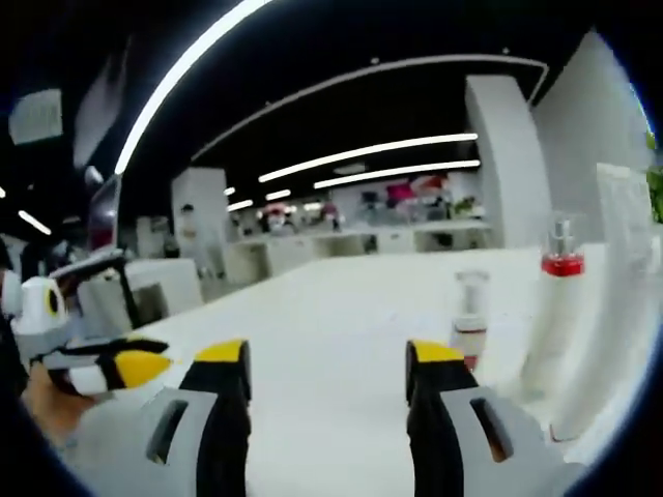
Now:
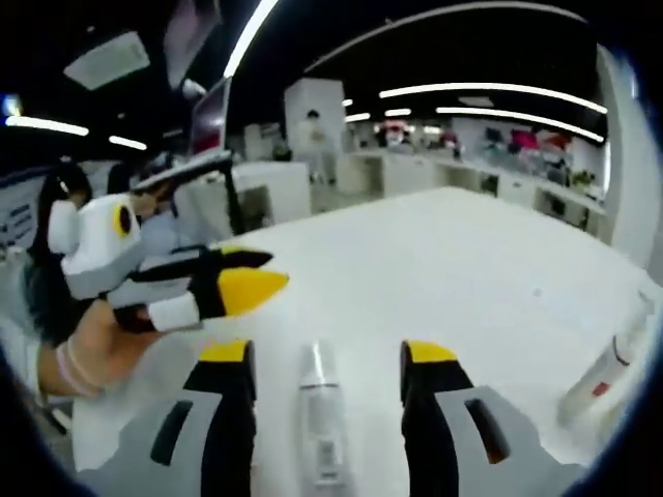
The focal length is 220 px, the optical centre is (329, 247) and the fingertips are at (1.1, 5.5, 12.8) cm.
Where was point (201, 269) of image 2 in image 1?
[107, 349]
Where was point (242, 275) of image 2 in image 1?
[136, 356]
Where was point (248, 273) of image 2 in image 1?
[140, 355]
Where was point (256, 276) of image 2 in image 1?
[146, 358]
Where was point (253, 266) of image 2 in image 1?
[150, 351]
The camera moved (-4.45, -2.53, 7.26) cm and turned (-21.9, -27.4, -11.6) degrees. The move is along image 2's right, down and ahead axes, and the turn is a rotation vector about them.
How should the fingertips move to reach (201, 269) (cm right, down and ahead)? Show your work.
In image 1: (107, 349)
Lens distortion: too large to triangulate
Estimated depth ~ 17.3 cm
Right of the camera ~ -11.5 cm
Down from the camera ~ 2.0 cm
From the fingertips = (right, down, depth) - fingertips = (-11.5, 2.0, 17.3) - (1.1, 5.5, 12.8) = (-12.6, -3.5, 4.5) cm
Between the fingers? no
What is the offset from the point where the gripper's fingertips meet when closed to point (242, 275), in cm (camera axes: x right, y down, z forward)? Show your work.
In image 1: (136, 356)
Lens distortion: too large to triangulate
Estimated depth ~ 13.3 cm
Right of the camera ~ -5.6 cm
Down from the camera ~ 1.9 cm
From the fingertips = (right, down, depth) - fingertips = (-5.6, 1.9, 13.3) - (1.1, 5.5, 12.8) = (-6.7, -3.6, 0.5) cm
Between the fingers? no
